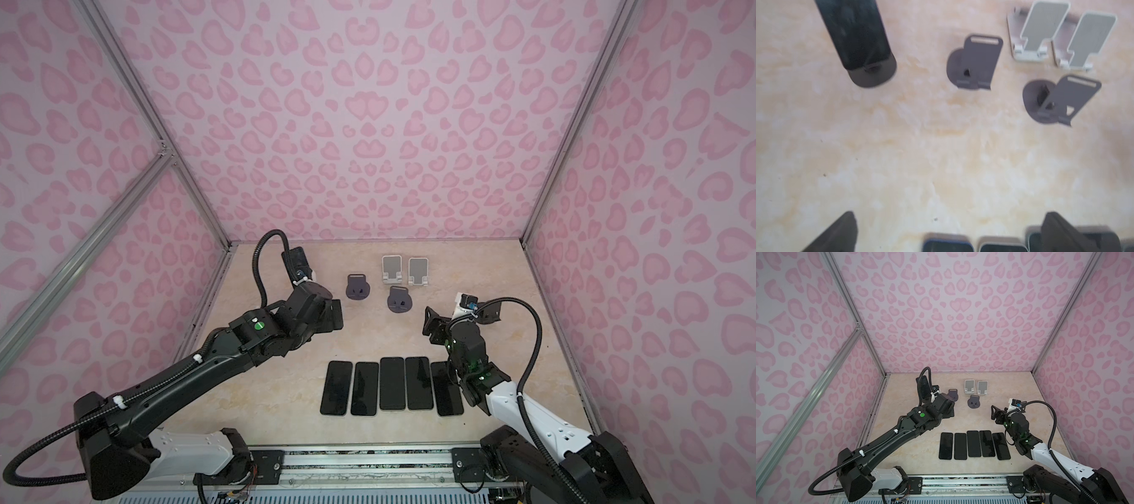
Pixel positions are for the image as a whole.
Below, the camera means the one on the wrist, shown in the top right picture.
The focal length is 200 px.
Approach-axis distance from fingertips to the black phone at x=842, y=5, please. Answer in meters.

Around 0.227 meters forward.

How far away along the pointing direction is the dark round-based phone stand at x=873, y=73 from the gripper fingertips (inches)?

About 11.1 inches.

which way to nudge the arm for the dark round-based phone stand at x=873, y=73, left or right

That's left.

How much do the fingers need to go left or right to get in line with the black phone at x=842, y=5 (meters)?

0.132 meters to the left, more or less.

